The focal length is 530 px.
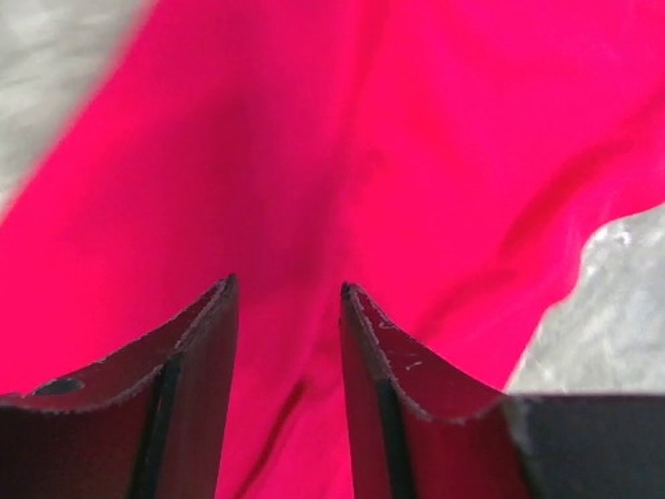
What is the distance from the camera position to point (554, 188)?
0.784ft

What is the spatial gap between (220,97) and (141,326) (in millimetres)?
82

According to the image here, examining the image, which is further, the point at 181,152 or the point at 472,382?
the point at 181,152

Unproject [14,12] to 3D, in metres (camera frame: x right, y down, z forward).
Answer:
(-0.093, -0.069, 0.145)

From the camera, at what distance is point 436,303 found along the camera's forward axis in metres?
0.227

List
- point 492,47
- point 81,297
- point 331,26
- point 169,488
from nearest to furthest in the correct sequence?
point 169,488, point 81,297, point 331,26, point 492,47

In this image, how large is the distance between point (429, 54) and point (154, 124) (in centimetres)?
11.0

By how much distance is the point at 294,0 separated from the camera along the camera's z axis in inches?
7.06

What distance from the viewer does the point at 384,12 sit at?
0.638ft

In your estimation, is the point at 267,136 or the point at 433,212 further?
the point at 433,212

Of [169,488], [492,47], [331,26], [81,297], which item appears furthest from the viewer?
[492,47]

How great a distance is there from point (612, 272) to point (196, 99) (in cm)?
23.2

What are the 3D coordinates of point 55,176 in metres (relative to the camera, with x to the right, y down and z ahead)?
(-0.086, -0.023, 0.157)

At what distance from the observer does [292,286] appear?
19.8 cm

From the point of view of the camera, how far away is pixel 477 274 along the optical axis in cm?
23.2

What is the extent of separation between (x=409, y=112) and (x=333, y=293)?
78mm

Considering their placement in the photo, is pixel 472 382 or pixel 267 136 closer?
pixel 472 382

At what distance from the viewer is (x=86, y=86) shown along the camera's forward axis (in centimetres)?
15.7

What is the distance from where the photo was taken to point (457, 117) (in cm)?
21.8

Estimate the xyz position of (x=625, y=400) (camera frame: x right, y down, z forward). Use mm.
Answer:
(19, 10, 35)

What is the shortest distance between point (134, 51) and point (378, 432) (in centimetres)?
14.2

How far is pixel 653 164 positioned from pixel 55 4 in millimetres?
250

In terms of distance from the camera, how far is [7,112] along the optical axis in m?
0.149
